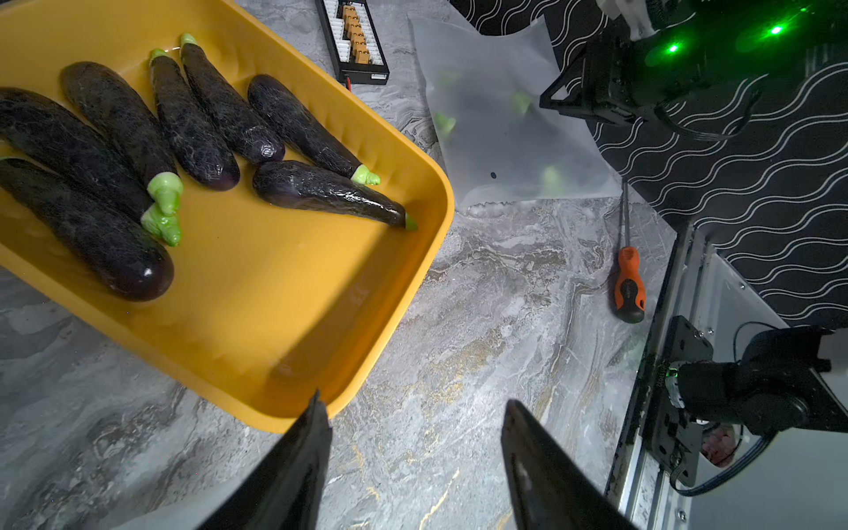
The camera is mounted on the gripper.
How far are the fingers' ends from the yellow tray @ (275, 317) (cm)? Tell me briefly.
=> 21.1 cm in a straight line.
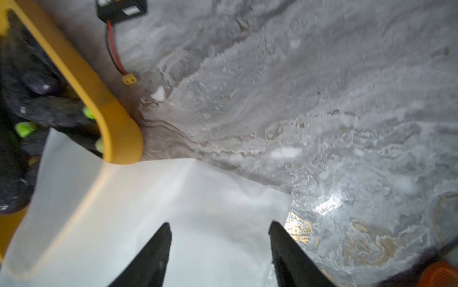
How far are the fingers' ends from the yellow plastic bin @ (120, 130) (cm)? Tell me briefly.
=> 14.6 cm in a straight line.
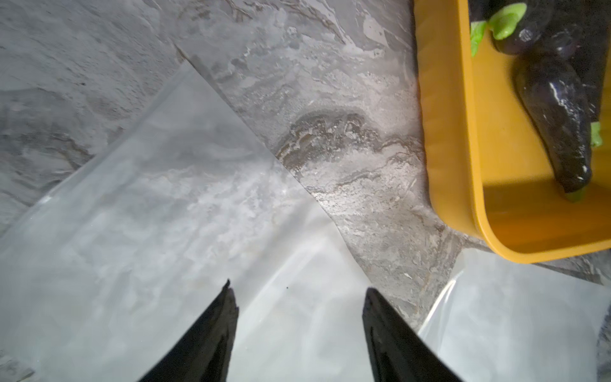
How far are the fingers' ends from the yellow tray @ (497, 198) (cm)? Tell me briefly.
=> 27.7 cm in a straight line.
